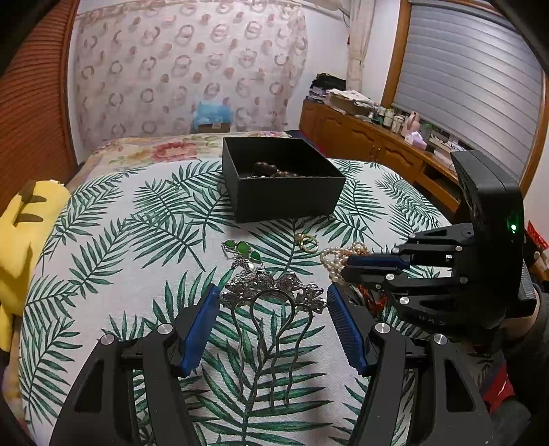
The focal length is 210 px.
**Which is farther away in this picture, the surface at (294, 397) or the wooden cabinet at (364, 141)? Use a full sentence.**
Given the surface at (294, 397) and the wooden cabinet at (364, 141), the farther one from the lens is the wooden cabinet at (364, 141).

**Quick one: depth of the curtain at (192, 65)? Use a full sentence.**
The camera sees the curtain at (192, 65) at a depth of 1348 millimetres.

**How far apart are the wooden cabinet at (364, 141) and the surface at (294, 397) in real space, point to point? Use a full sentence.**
The vector from the wooden cabinet at (364, 141) to the surface at (294, 397) has a length of 1700 millimetres.

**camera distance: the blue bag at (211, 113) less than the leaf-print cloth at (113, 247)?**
no

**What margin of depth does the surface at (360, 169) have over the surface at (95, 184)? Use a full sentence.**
Measured from the camera, the surface at (360, 169) sits behind the surface at (95, 184) by 157 millimetres.

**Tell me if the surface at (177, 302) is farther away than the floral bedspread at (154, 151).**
no

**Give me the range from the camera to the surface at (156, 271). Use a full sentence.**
By my estimate, the surface at (156, 271) is 167 millimetres from the camera.

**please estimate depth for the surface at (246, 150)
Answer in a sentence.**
The distance between the camera and the surface at (246, 150) comes out to 291 millimetres.

